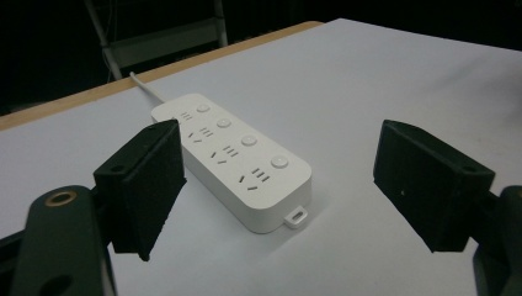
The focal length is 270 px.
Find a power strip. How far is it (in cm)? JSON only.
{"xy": [254, 175], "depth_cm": 22.2}
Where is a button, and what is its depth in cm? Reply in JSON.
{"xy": [280, 162], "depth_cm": 23.2}
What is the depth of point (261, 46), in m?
0.562
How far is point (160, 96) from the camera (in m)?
0.378
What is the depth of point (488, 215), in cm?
6.7
